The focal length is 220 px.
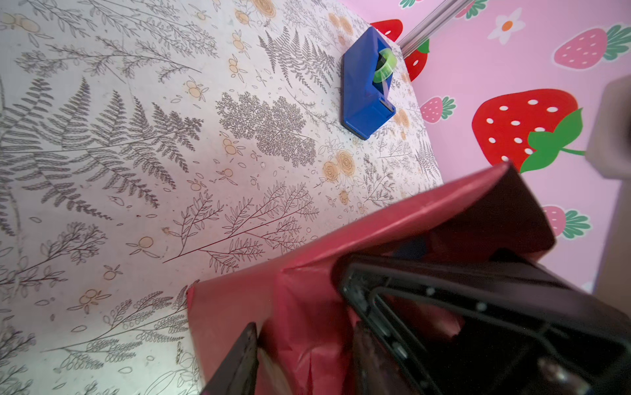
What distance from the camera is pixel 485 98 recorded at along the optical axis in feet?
1.794

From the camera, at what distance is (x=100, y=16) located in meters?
0.183

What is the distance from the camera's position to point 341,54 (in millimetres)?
413

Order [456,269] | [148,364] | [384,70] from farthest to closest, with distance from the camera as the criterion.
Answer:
1. [384,70]
2. [148,364]
3. [456,269]

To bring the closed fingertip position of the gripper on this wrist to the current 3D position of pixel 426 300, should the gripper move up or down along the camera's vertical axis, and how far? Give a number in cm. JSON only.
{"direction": "up", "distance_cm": 1.8}

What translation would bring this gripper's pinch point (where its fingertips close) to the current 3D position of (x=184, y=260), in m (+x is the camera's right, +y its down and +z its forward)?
(-0.097, -0.011, 0.084)

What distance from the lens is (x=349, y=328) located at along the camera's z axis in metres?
0.095

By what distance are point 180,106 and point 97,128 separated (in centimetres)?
6.6

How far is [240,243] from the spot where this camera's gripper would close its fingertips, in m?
0.132

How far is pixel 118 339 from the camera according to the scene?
0.144m

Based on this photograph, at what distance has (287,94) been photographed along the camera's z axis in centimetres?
29.7

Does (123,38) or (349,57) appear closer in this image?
(123,38)

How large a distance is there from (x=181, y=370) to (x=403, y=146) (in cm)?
50.4

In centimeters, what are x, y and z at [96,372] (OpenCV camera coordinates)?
(-12.9, 9.4, 13.5)

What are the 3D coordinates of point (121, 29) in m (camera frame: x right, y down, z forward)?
(-0.159, -0.145, 0.191)

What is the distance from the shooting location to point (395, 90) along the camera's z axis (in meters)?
0.534

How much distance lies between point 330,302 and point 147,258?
14.6 centimetres

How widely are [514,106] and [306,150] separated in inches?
21.53

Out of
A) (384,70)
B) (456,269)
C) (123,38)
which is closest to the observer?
(456,269)

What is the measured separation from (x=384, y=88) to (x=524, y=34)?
0.432 m

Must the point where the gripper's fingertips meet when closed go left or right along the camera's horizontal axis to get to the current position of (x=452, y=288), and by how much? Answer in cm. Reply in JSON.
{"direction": "right", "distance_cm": 5.3}

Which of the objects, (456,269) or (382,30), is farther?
(382,30)

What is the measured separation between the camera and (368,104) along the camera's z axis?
1.061ft

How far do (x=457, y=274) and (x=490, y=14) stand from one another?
74.9 cm

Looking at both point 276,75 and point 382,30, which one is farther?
point 382,30

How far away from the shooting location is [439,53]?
0.617 m

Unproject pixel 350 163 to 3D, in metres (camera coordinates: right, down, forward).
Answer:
(0.070, -0.065, 0.348)
